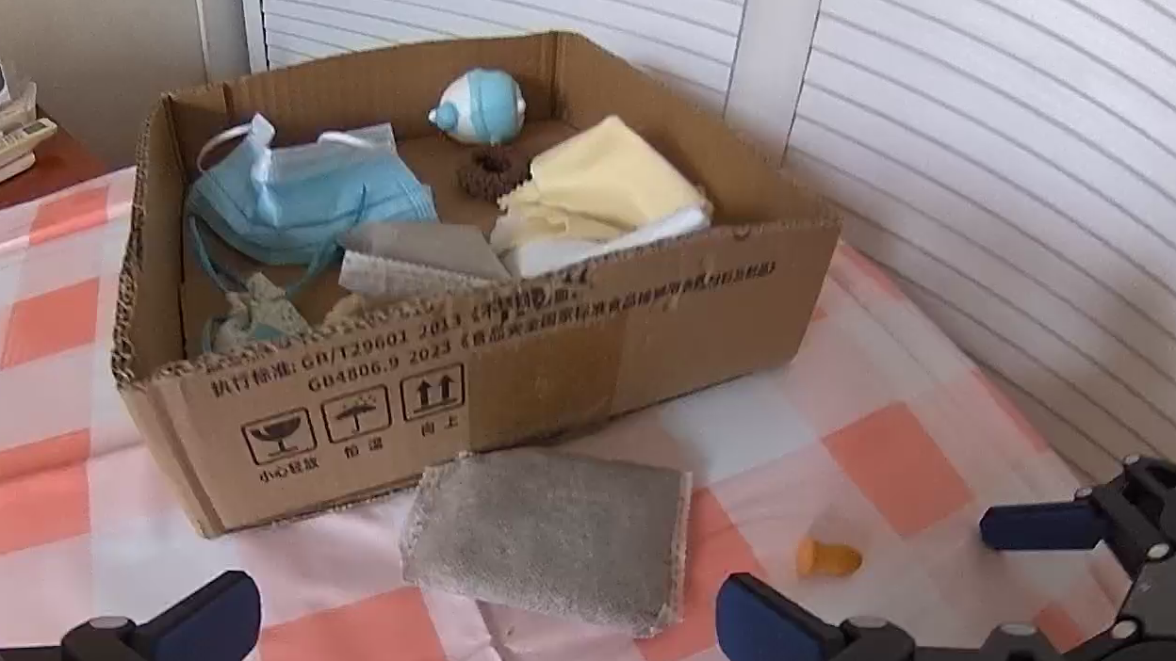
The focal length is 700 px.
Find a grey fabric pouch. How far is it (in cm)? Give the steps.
Position in the image: (549, 536)
Edges: (409, 510), (685, 558)
Span in the image = √((685 − 409)² + (558 − 510)²) = 280 px
Real span ≈ 9.3 cm
Depth = focal length × real span ÷ span in the image = 700 × 9.3 ÷ 280 = 23.3 cm
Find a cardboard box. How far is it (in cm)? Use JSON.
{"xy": [628, 365], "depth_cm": 24.3}
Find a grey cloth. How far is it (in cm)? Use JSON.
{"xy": [423, 259], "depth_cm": 25.5}
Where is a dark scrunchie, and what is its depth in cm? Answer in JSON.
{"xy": [491, 171], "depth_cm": 36.8}
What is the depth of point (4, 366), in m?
0.285
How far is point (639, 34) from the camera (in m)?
0.500
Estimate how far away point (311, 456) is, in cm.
21.5
